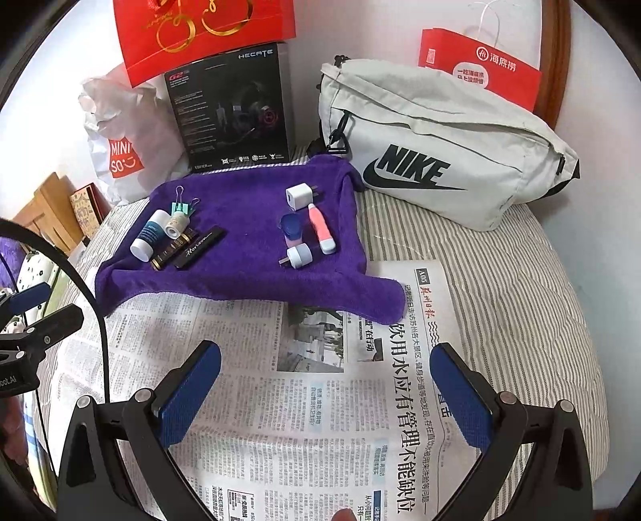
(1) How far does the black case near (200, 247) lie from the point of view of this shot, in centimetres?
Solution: Approx. 28.3 centimetres.
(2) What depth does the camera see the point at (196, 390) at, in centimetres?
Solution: Approx. 7.9 centimetres.
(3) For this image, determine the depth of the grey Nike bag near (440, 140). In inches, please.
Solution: Approx. 9.9 inches.
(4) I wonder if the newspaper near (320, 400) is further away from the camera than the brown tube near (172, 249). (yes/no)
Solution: No.
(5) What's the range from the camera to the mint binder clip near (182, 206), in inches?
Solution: Approx. 13.0 inches.
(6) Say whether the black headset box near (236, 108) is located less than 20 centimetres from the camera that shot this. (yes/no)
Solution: No.
